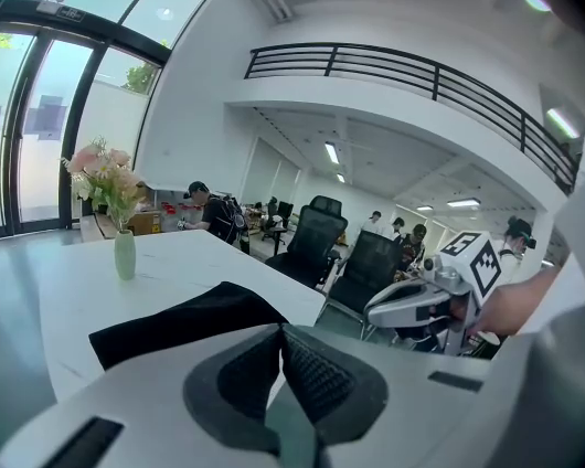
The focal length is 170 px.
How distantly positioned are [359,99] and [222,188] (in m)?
2.91

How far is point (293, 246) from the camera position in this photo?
1.79 metres

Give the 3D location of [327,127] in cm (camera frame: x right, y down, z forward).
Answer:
(71.6, -213.9, 303.9)

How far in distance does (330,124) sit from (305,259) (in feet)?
8.84

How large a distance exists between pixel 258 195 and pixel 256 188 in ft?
0.90

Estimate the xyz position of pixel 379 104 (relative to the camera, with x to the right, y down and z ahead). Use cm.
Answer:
(110.4, -163.2, 169.9)

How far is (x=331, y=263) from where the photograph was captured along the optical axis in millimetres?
1640

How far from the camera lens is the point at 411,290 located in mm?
202

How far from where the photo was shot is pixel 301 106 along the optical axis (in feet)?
7.16

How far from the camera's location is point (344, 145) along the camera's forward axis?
11.185 ft

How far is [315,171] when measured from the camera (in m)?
5.04

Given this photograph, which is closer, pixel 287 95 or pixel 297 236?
pixel 297 236

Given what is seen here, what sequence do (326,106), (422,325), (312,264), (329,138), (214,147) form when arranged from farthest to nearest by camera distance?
(329,138), (214,147), (326,106), (312,264), (422,325)

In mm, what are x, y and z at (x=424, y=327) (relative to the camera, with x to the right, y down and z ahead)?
(168, 115, 164)

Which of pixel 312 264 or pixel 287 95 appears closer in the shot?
pixel 312 264

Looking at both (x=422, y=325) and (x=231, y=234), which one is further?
(x=231, y=234)

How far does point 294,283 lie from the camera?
0.64m

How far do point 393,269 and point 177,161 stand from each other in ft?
10.74

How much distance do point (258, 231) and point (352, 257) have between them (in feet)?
11.68

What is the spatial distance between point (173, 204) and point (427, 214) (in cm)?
617.3

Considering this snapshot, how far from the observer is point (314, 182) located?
510.3cm

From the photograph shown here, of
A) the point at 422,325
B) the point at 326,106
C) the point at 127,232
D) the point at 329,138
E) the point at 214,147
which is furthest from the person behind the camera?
the point at 329,138

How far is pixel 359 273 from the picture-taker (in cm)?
162.1
